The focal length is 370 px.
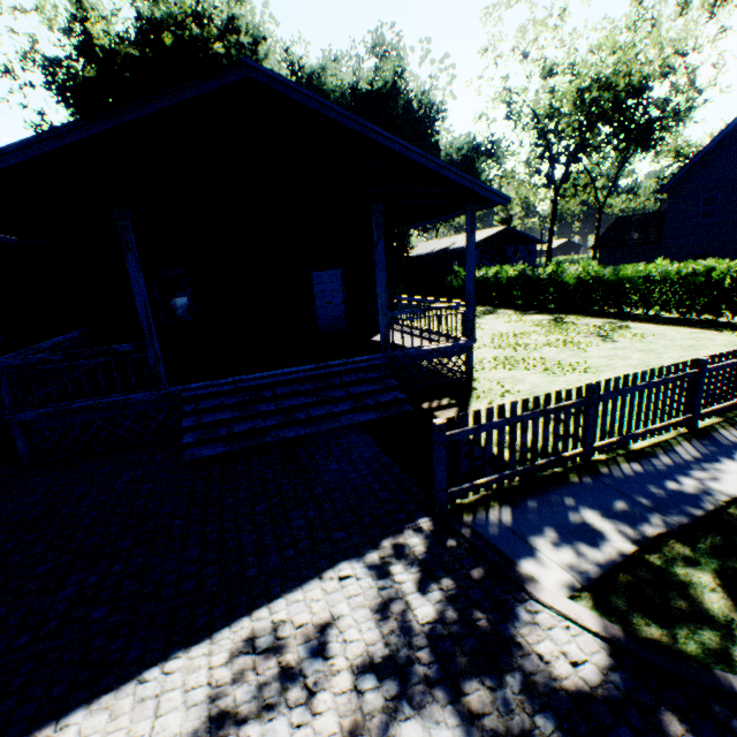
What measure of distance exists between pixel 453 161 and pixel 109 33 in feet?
117

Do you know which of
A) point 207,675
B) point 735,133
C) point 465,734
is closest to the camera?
point 465,734

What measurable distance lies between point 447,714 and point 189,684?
6.61 feet

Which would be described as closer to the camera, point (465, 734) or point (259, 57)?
point (465, 734)

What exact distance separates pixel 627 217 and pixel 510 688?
38.3 metres

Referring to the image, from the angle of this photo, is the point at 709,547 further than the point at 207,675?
Yes

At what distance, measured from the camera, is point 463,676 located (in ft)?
9.27

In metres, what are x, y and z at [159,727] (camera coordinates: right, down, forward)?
(-1.51, 2.59, 2.66)

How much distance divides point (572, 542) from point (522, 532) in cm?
51

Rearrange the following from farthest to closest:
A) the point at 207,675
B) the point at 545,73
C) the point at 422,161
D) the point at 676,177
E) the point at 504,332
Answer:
the point at 545,73 → the point at 676,177 → the point at 504,332 → the point at 422,161 → the point at 207,675

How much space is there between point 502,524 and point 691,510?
87.2 inches

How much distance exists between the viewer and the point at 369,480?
5637 mm

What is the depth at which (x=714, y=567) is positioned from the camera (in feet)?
11.7

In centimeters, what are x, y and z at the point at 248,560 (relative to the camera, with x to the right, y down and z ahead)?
(-138, 221, 424)

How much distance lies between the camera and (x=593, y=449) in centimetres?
558

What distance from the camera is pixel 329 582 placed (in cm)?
383

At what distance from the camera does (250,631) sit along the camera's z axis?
132 inches

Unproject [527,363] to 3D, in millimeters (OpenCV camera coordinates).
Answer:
(4754, -154, 10984)

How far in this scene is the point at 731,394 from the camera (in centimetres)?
670

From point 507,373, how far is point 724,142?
1022 inches

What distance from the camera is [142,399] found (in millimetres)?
7262

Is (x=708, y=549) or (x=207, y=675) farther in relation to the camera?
(x=708, y=549)

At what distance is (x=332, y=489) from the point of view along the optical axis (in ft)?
18.0
